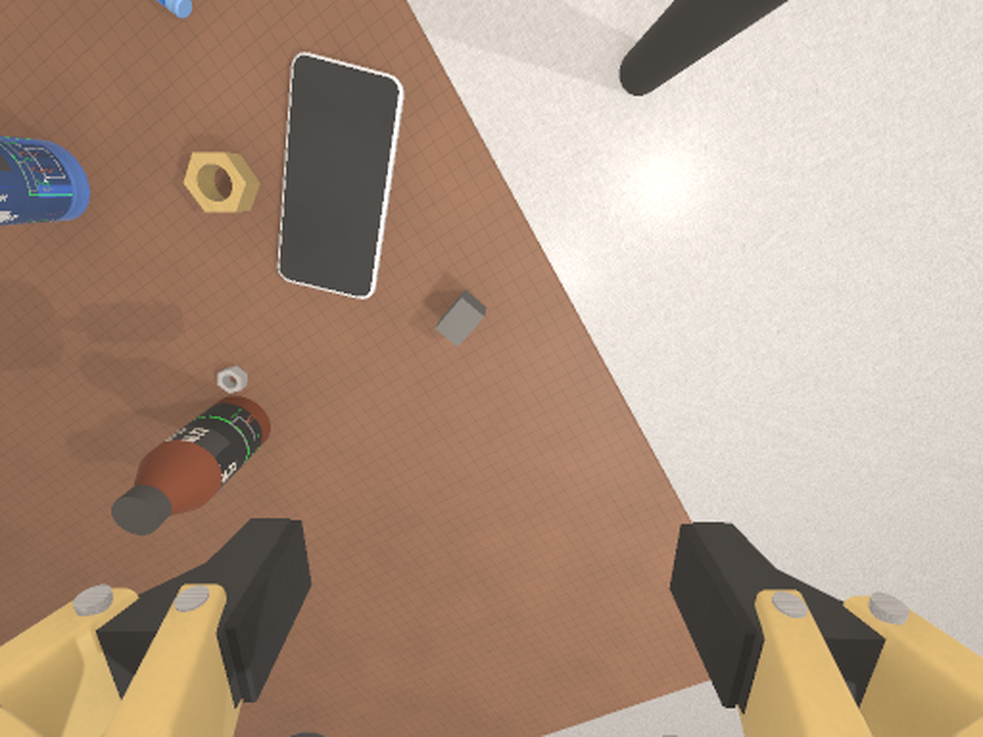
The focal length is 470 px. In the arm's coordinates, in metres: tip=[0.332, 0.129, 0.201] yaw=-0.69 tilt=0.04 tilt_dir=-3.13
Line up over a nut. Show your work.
Nut: at (208, 189)
Spot straight below the gripper: (505, 282)
Error right in the image ≈ -0.214 m
Error up in the image ≈ 0.066 m
Image right, in the arm's axes = (cos(yaw), sin(yaw)) = (cos(-0.69), sin(-0.69)) = (0.771, -0.637)
Image up, in the arm's axes = (-sin(yaw), cos(yaw)) = (0.637, 0.771)
Move = error right × image right + error up × image up = -0.214 × (0.771, -0.637) + 0.066 × (0.637, 0.771) = (-0.123, 0.187) m
Goal = tip + move = (0.332, 0.129) + (-0.123, 0.187) = (0.209, 0.316) m
Distance to move = √((-0.123)² + 0.187²) = 0.224 m
Lined up already (within 0.02 m)? 0.224 ≥ 0.02, so no
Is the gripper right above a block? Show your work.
Block: at (461, 317)
Spot straight below the gripper: (505, 282)
Error right in the image ≈ -0.031 m
Error up in the image ≈ -0.020 m
Image right, in the arm's axes = (cos(yaw), sin(yaw)) = (cos(-0.69), sin(-0.69)) = (0.771, -0.637)
Image up, in the arm's axes = (-sin(yaw), cos(yaw)) = (0.637, 0.771)
Move = error right × image right + error up × image up = -0.031 × (0.771, -0.637) + (-0.020) × (0.637, 0.771) = (-0.037, 0.004) m
Goal = tip + move = (0.332, 0.129) + (-0.037, 0.004) = (0.295, 0.133) m
Distance to move = √((-0.037)² + 0.004²) = 0.037 m
Lined up (within 0.02 m)? 0.037 ≥ 0.02, so no
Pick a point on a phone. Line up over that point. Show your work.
Phone: at (336, 173)
Spot straight below the gripper: (505, 282)
Error right in the image ≈ -0.120 m
Error up in the image ≈ 0.078 m
Image right, in the arm's axes = (cos(yaw), sin(yaw)) = (cos(-0.69), sin(-0.69)) = (0.771, -0.637)
Image up, in the arm's axes = (-sin(yaw), cos(yaw)) = (0.637, 0.771)
Move = error right × image right + error up × image up = -0.120 × (0.771, -0.637) + 0.078 × (0.637, 0.771) = (-0.043, 0.137) m
Goal = tip + move = (0.332, 0.129) + (-0.043, 0.137) = (0.289, 0.266) m
Distance to move = √((-0.043)² + 0.137²) = 0.144 m
Lined up already (within 0.02 m)? 0.144 ≥ 0.02, so no
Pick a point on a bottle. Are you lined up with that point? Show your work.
Bottle: at (192, 465)
Spot straight below the gripper: (505, 282)
Error right in the image ≈ -0.214 m
Error up in the image ≈ -0.113 m
Image right, in the arm's axes = (cos(yaw), sin(yaw)) = (cos(-0.69), sin(-0.69)) = (0.771, -0.637)
Image up, in the arm's axes = (-sin(yaw), cos(yaw)) = (0.637, 0.771)
Move = error right × image right + error up × image up = -0.214 × (0.771, -0.637) + (-0.113) × (0.637, 0.771) = (-0.237, 0.049) m
Goal = tip + move = (0.332, 0.129) + (-0.237, 0.049) = (0.095, 0.178) m
Distance to move = √((-0.237)² + 0.049²) = 0.242 m
Lined up (within 0.02 m)? 0.242 ≥ 0.02, so no
